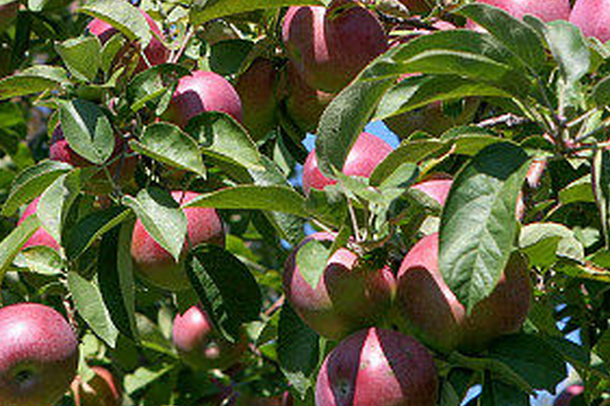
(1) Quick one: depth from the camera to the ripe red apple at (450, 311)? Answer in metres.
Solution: 1.32 meters.
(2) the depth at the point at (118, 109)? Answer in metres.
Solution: 1.45 meters.
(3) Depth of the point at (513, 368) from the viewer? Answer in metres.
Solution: 1.34 meters.
